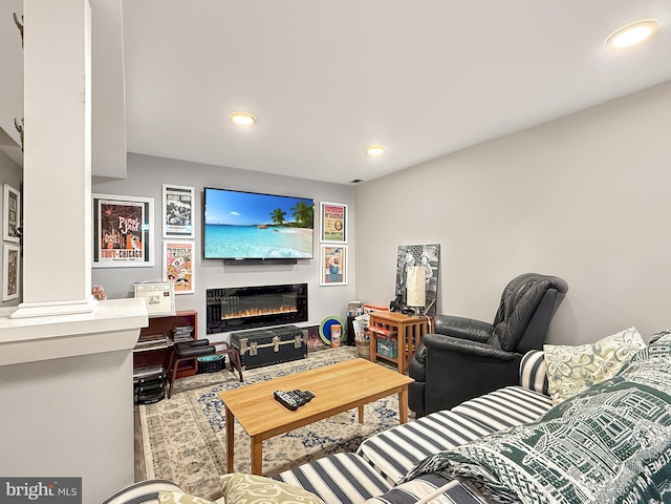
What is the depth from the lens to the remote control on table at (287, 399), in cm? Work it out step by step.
Edges: (274, 391), (299, 407)
Actual size across the view ≈ 17.0 cm
Apparent size = sqrt((299 - 274)^2 + (407 - 391)^2) = 30 px
Focal length ≈ 310 px
Distance from the camera = focal length * actual size / apparent size = 310 * 17.0 / 30 = 175.7 cm
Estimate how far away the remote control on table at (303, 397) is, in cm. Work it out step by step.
Edges: (297, 389), (305, 404)
Actual size across the view ≈ 10.2 cm
Apparent size = sqrt((305 - 297)^2 + (404 - 389)^2) = 17 px
Distance from the camera = focal length * actual size / apparent size = 310 * 10.2 / 17 = 186.0 cm
